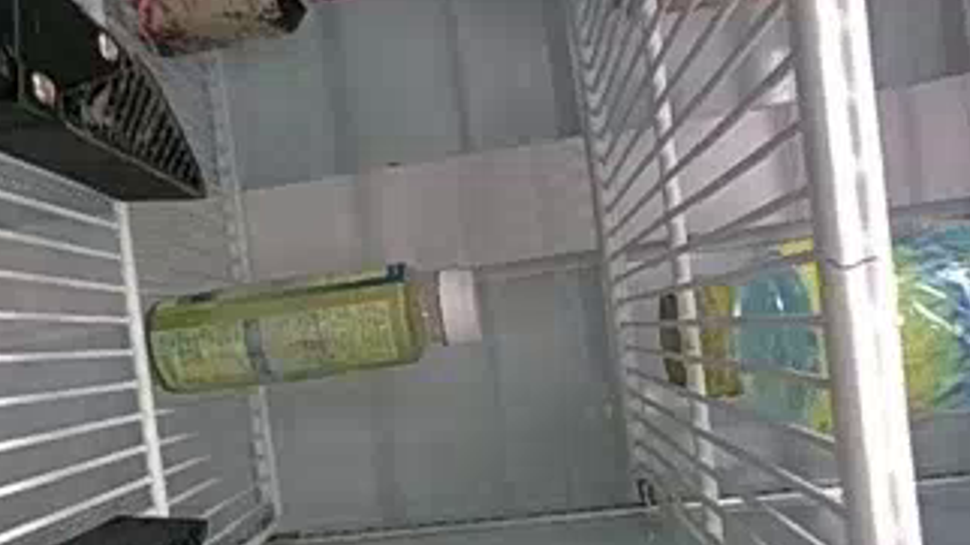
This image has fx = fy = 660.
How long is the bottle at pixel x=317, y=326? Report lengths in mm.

~177 millimeters.

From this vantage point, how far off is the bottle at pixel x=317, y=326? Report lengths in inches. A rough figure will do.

~13 inches.

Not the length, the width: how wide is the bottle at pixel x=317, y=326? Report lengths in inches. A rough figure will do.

~2 inches.

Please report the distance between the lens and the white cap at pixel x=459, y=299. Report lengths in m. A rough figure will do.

~0.34 meters.

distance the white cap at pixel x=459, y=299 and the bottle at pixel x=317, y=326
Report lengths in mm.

~74 millimeters.

